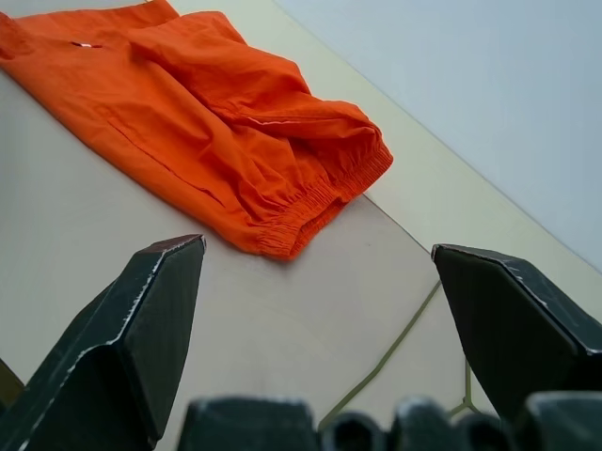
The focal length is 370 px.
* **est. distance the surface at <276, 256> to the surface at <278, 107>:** 15 centimetres
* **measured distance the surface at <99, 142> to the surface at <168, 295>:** 27 centimetres
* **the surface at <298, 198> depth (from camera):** 34 centimetres
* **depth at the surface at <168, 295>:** 7 centimetres
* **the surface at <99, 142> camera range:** 29 centimetres
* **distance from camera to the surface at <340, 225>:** 40 centimetres
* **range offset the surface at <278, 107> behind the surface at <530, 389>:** 30 centimetres
